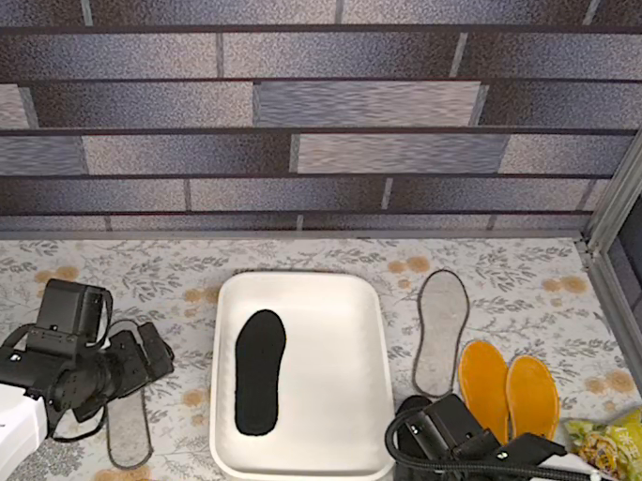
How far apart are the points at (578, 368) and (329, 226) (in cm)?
48.4
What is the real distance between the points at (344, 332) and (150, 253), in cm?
37.4
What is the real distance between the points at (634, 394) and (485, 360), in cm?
22.4
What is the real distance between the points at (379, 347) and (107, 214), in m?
0.55
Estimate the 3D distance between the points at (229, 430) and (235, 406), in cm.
3.6
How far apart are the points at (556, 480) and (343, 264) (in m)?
0.65
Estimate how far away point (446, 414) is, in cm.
70.8
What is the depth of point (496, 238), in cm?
124.3
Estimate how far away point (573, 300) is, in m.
1.15
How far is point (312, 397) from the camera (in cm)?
101.1
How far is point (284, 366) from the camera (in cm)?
105.8
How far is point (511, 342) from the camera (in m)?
1.09
